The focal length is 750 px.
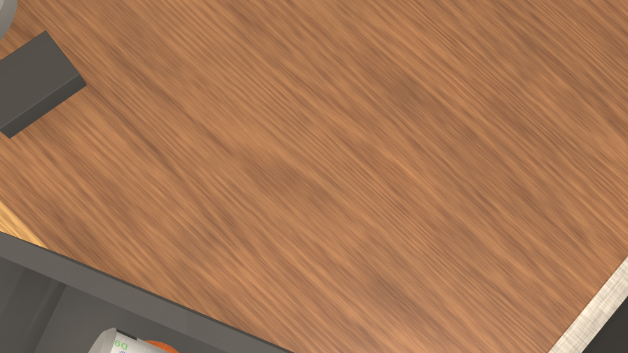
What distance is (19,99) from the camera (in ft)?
1.824

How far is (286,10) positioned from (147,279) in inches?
9.60

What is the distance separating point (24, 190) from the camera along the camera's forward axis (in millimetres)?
571

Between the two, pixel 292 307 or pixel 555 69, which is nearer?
pixel 292 307

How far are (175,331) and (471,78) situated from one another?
312mm

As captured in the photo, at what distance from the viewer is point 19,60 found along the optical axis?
1.842 feet

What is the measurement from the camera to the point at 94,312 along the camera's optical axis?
1.821ft

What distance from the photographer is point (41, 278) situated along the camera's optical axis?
1.597 ft

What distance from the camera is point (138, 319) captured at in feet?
1.828

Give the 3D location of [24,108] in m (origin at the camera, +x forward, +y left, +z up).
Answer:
(0.555, 0.214, 0.050)

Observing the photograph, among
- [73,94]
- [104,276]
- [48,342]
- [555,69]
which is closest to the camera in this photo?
[104,276]

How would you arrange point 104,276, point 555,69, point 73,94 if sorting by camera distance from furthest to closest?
point 555,69 → point 73,94 → point 104,276

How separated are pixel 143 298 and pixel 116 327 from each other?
0.566 ft

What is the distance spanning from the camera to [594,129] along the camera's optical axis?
0.624 meters

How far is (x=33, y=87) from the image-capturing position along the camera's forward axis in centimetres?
55.9

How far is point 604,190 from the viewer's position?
614 millimetres

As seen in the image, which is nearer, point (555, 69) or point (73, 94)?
point (73, 94)

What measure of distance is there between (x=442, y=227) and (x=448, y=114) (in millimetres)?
93

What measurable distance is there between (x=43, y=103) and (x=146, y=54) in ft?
0.292

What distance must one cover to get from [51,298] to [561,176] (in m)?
0.405

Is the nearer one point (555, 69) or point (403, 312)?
point (403, 312)

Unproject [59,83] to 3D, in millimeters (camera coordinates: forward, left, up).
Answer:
(561, 190, 69)

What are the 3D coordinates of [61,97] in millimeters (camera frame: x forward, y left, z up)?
(578, 194, 61)
